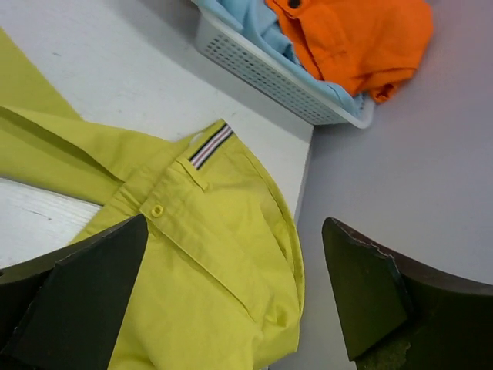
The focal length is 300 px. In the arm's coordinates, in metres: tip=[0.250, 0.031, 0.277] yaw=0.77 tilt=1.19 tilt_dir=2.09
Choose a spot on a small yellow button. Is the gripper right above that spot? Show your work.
Small yellow button: pixel (156, 212)
Spot straight below the gripper: (128, 244)
Offset right in the picture ≈ 0.019 m
Offset up in the picture ≈ 0.035 m
Picture right, in the arm's axes = (cos(yaw), sin(yaw)) = (cos(0.77), sin(0.77)) = (0.718, 0.696)
Picture up, in the arm's axes = (-sin(yaw), cos(yaw)) = (-0.696, 0.718)
Move = offset right × picture right + offset up × picture up = 0.019 × (0.718, 0.696) + 0.035 × (-0.696, 0.718) = (-0.011, 0.038) m
Target = tip + move = (0.250, 0.031) + (-0.011, 0.038) = (0.239, 0.069) m
Distance to move = √((-0.011)² + 0.038²) = 0.040 m
Lined up (within 0.02 m)? 0.040 ≥ 0.02, so no
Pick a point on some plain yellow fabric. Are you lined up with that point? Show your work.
Plain yellow fabric: pixel (218, 298)
Spot straight below the gripper: (128, 244)
Offset right in the picture ≈ 0.084 m
Offset up in the picture ≈ -0.059 m
Picture right, in the arm's axes = (cos(yaw), sin(yaw)) = (cos(0.77), sin(0.77)) = (0.718, 0.696)
Picture up, in the arm's axes = (-sin(yaw), cos(yaw)) = (-0.696, 0.718)
Move = offset right × picture right + offset up × picture up = 0.084 × (0.718, 0.696) + (-0.059) × (-0.696, 0.718) = (0.101, 0.016) m
Target = tip + move = (0.250, 0.031) + (0.101, 0.016) = (0.351, 0.047) m
Distance to move = √(0.101² + 0.016²) = 0.102 m
Lined up (within 0.02 m)? 0.102 ≥ 0.02, so no
